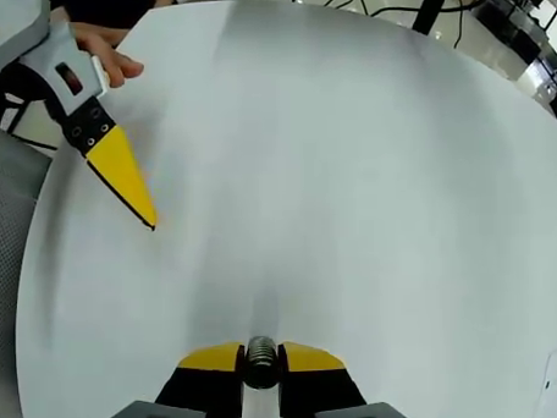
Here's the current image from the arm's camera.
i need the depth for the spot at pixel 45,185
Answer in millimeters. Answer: 167 mm.
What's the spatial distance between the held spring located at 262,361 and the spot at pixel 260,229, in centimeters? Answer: 8.8 cm.
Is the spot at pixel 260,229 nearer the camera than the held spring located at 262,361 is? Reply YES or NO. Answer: NO.
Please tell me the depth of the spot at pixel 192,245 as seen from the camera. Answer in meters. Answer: 0.158 m.
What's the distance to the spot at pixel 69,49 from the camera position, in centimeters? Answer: 8.6 cm.
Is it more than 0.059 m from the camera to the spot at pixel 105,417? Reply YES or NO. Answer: YES.
